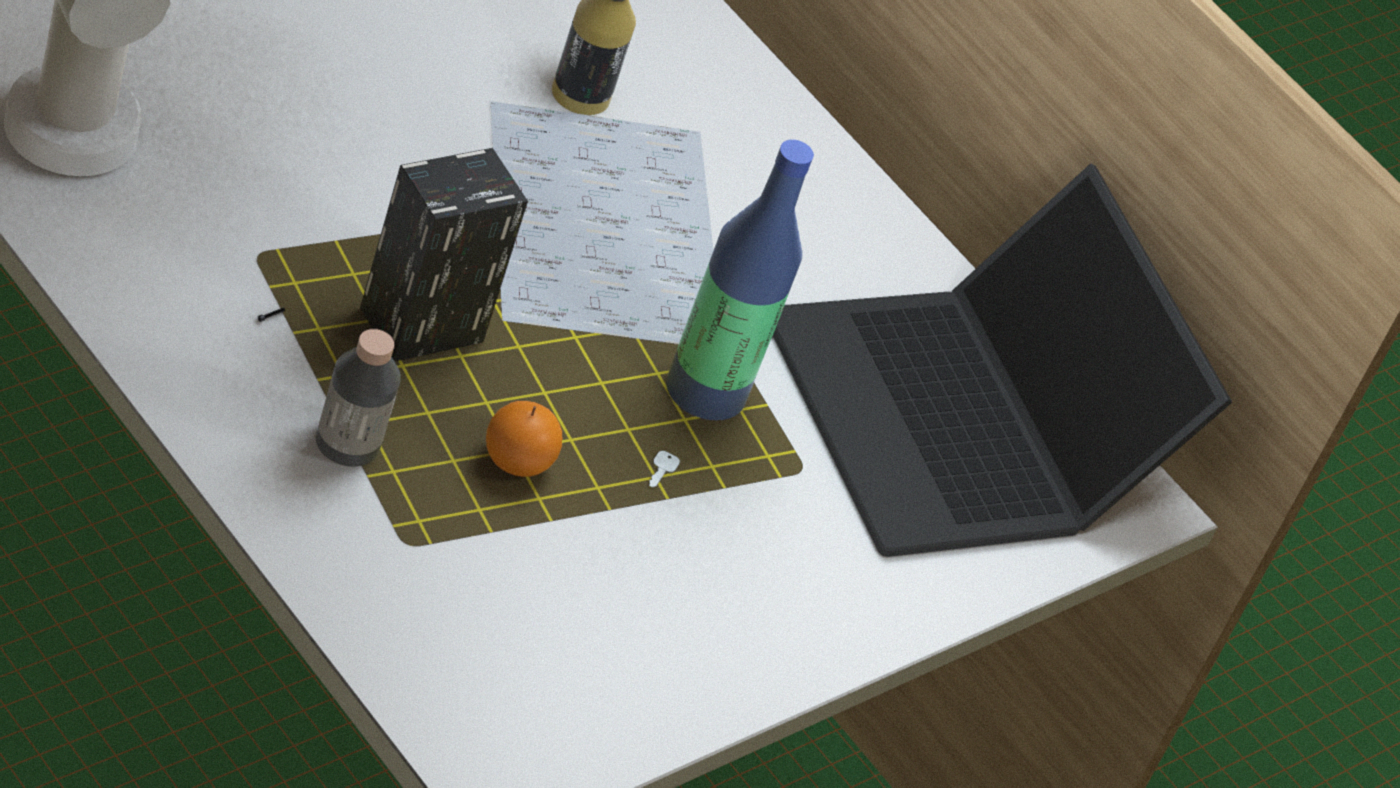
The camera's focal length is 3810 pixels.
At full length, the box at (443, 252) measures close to 0.2 metres.
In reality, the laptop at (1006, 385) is 0.3 metres wide.
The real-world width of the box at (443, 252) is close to 0.1 metres.
